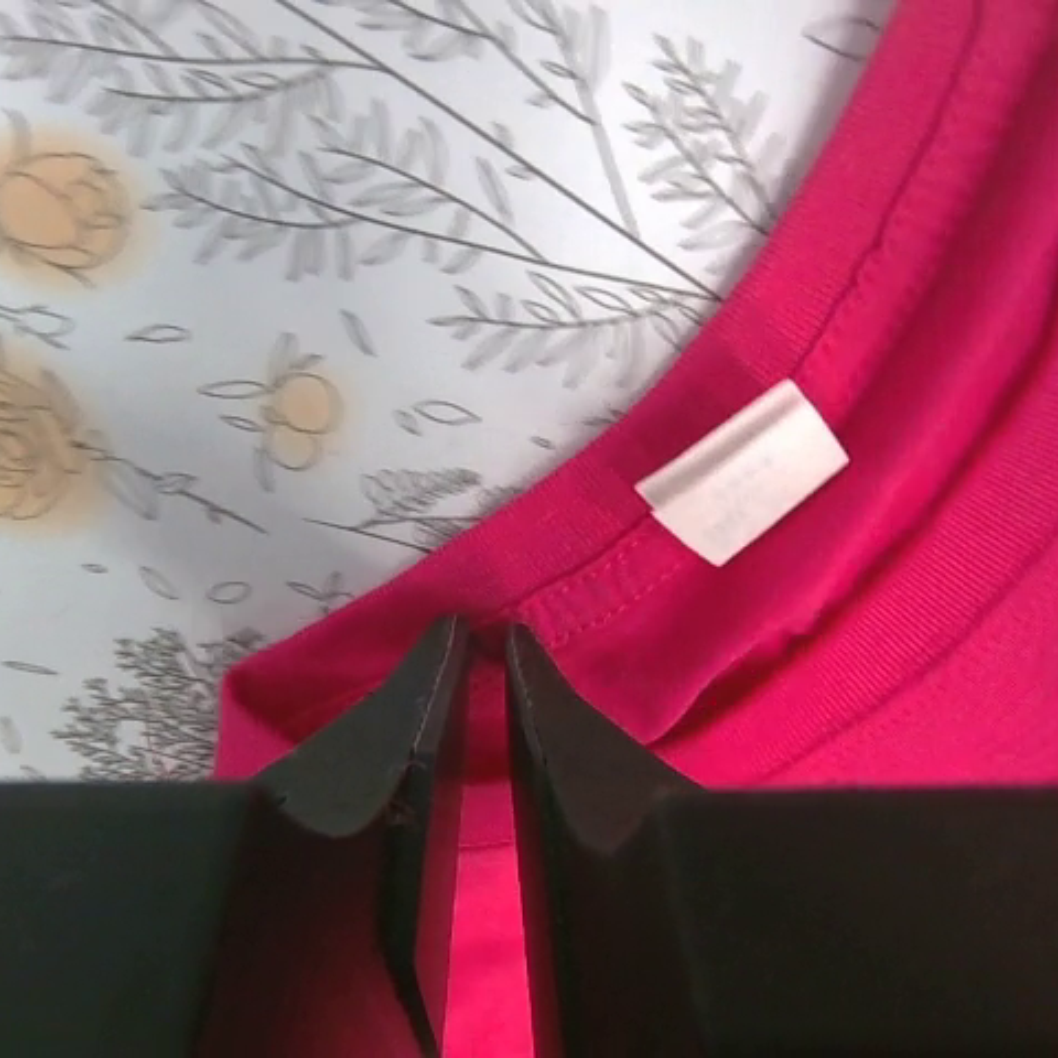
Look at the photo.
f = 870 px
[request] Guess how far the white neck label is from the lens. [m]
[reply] Judging by eye, the white neck label is 0.135 meters from the camera.
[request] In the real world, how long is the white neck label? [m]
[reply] Tip to tip, the white neck label measures about 0.029 meters.
